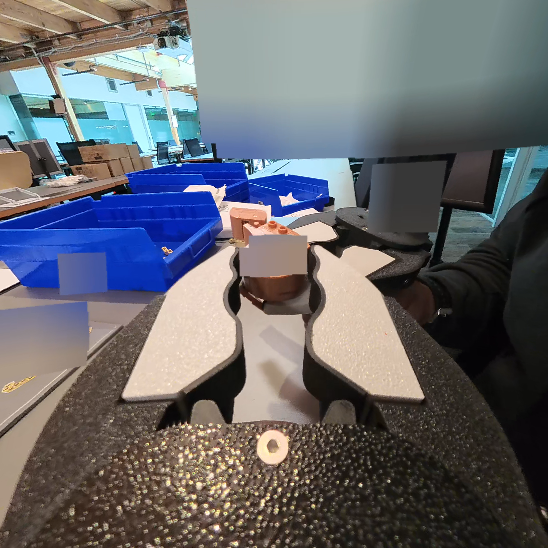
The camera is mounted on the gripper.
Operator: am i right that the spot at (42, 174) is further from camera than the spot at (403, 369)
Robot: Yes
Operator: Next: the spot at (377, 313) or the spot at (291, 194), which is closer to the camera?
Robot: I'd say the spot at (377, 313).
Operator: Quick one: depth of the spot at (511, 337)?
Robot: Around 22.0 centimetres.
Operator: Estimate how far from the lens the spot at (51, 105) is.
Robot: The camera is 456.1 centimetres from the spot at (51, 105).
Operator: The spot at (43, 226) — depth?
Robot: I'd say 46.1 centimetres.
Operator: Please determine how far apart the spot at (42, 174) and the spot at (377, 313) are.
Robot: ~335.3 centimetres
